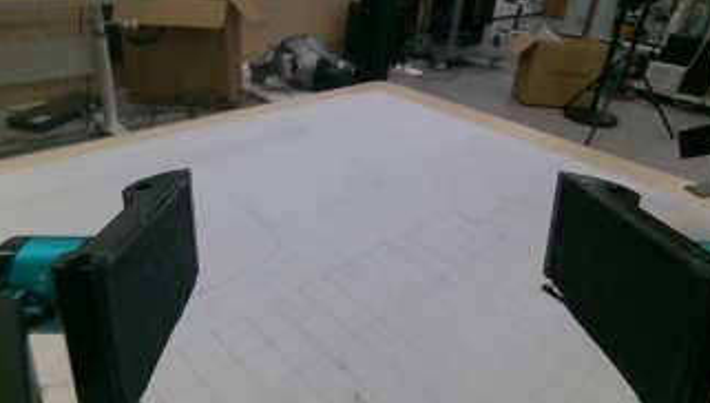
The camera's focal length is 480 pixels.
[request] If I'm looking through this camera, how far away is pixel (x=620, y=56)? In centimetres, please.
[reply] It's about 281.2 centimetres away.
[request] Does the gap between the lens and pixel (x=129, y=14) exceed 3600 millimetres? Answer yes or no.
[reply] no
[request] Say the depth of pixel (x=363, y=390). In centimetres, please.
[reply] Roughly 23.4 centimetres.
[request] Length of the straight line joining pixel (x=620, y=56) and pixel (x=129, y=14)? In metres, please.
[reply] About 2.644 metres.
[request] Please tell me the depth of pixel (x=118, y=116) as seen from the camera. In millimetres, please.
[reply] The camera is 2116 millimetres from pixel (x=118, y=116).
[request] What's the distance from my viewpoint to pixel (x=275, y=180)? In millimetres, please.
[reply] Maybe 410 millimetres.
